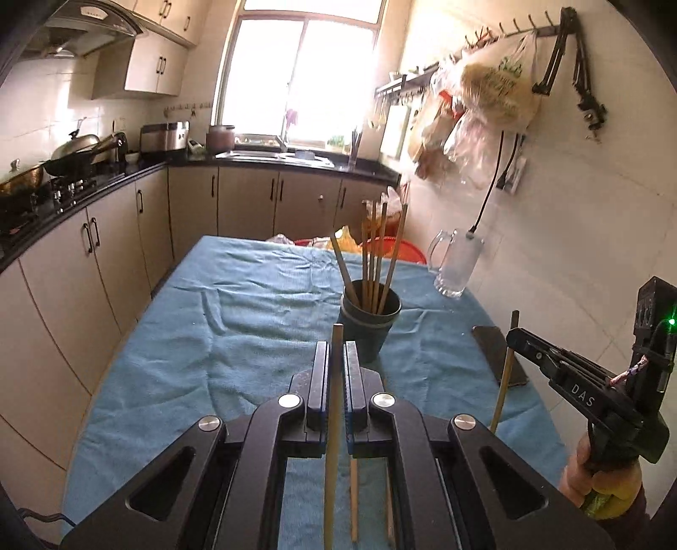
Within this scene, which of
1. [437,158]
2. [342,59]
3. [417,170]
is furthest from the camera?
[342,59]

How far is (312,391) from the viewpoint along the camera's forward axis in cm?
8.7

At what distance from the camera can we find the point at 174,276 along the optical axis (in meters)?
0.447

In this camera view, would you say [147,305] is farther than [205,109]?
No

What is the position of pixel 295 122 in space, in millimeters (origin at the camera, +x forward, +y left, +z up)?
(1545, 288, 1107)

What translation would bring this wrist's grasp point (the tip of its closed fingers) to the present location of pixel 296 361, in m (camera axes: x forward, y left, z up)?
(0.224, 0.057, -0.079)

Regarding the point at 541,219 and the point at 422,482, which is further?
the point at 541,219

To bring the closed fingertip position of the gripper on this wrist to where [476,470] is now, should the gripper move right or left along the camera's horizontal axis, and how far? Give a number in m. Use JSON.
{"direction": "right", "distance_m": 0.036}

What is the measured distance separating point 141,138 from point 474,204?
182.6cm

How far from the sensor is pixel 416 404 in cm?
32.6

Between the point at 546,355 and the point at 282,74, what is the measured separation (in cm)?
227.0

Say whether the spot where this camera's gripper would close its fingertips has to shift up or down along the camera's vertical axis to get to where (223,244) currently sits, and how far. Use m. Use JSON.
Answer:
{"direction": "up", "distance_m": 0.127}

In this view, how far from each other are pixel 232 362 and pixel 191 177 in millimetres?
1446

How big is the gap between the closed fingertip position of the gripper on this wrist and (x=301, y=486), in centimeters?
19.7

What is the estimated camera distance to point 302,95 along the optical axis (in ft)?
5.427

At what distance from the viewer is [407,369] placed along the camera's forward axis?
0.382 metres

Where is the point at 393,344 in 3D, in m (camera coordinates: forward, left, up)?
(0.425, -0.095, -0.105)

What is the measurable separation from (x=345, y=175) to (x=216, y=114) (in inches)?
48.84

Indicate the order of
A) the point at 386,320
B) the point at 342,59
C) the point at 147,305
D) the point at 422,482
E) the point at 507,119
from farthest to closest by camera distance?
the point at 342,59 > the point at 147,305 > the point at 507,119 > the point at 386,320 > the point at 422,482

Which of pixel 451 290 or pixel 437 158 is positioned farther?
pixel 437 158

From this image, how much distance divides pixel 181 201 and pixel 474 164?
1.600 meters

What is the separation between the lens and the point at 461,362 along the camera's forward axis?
41.3cm

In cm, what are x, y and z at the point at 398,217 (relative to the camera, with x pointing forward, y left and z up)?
(138.5, -34.3, 35.6)

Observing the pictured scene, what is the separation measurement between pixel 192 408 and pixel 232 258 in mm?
366

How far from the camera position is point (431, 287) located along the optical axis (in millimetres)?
618

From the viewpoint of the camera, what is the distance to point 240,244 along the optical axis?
1.988 ft

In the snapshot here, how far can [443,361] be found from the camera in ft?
1.340
